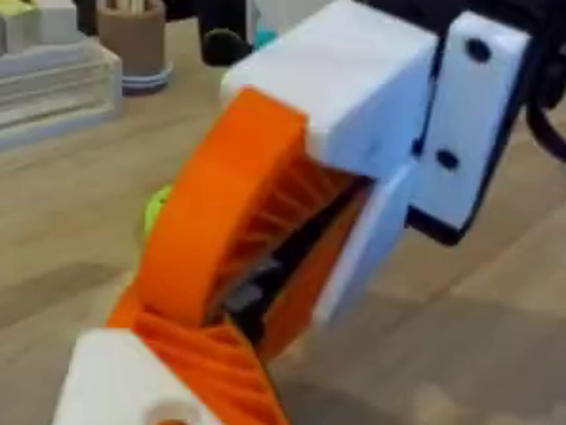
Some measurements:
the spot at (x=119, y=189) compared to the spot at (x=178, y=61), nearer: spot at (x=119, y=189)
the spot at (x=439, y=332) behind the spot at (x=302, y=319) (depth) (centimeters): 21.7
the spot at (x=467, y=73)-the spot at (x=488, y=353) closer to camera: spot at (x=467, y=73)
